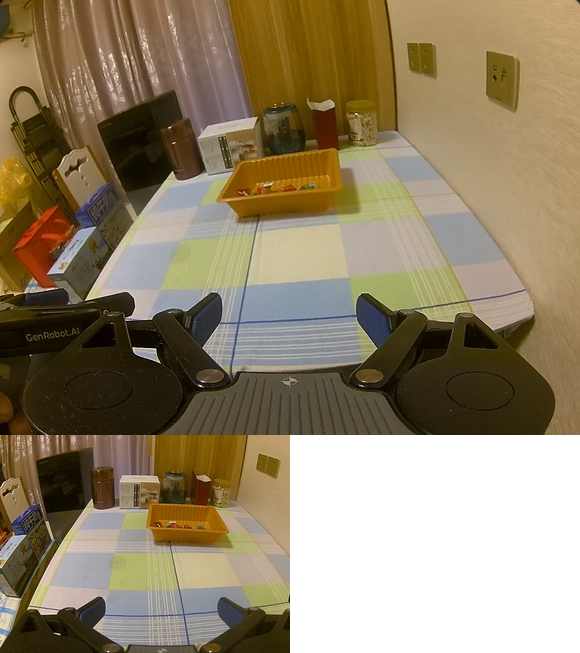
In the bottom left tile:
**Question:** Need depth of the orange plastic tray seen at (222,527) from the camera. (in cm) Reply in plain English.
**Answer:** The orange plastic tray seen at (222,527) is at a depth of 56.5 centimetres.

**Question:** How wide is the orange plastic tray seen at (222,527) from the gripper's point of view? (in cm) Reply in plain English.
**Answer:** The real-world width of the orange plastic tray seen at (222,527) is close to 27.2 centimetres.

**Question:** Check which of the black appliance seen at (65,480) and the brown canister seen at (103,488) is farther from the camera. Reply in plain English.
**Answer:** Of the pair the black appliance seen at (65,480) and the brown canister seen at (103,488), the one farther out is the black appliance.

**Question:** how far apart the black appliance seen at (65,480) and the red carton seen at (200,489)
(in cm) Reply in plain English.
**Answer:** The real-world distance between the black appliance seen at (65,480) and the red carton seen at (200,489) is approximately 76.3 centimetres.

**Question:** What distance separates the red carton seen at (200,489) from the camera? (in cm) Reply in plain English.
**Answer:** The camera sees the red carton seen at (200,489) at a depth of 75.8 centimetres.

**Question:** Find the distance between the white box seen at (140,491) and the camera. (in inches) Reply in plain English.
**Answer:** From the viewpoint of this photo, the white box seen at (140,491) is 28.4 inches away.

